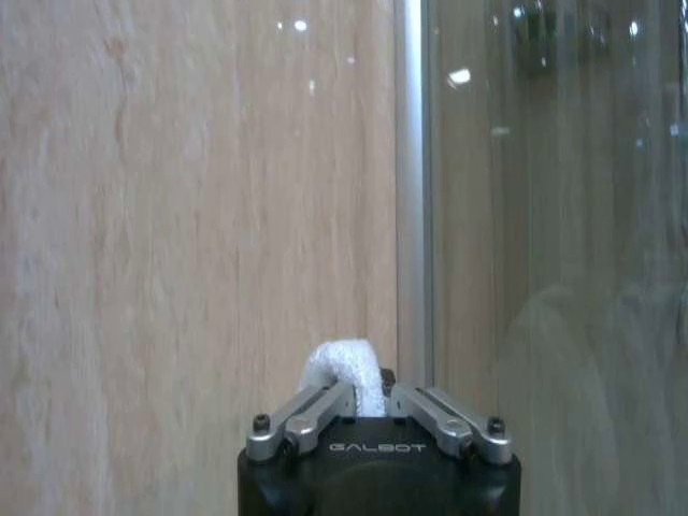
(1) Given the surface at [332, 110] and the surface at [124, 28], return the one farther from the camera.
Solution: the surface at [332, 110]
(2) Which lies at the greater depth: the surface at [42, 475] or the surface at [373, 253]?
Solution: the surface at [373, 253]
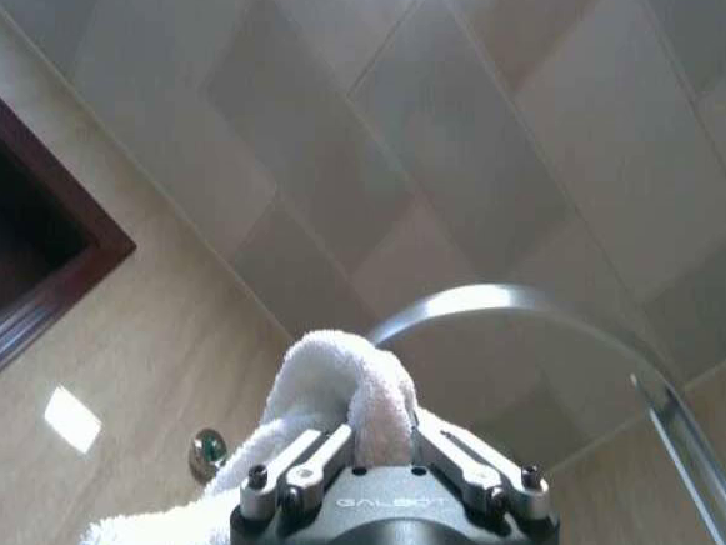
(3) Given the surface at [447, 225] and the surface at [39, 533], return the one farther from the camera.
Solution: the surface at [447, 225]
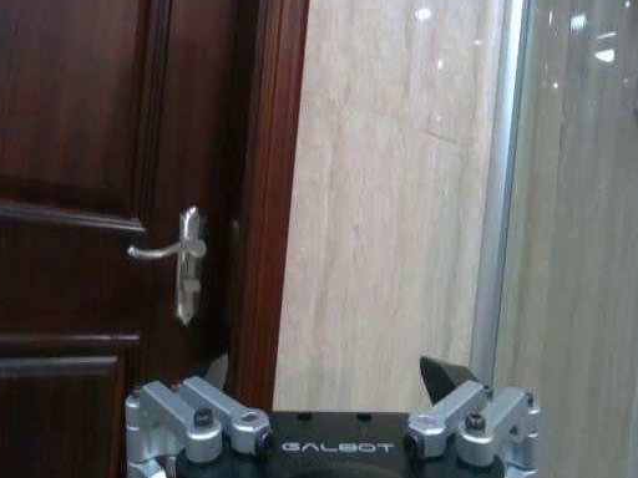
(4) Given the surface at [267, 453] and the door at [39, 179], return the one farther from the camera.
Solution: the door at [39, 179]
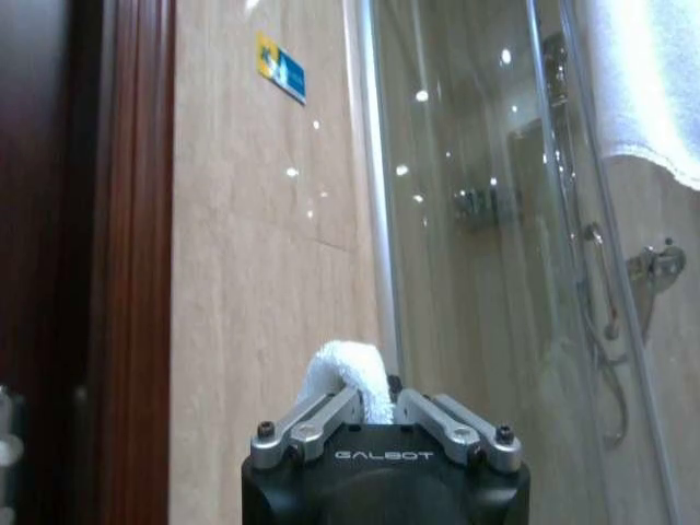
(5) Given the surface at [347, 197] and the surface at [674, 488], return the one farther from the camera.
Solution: the surface at [347, 197]
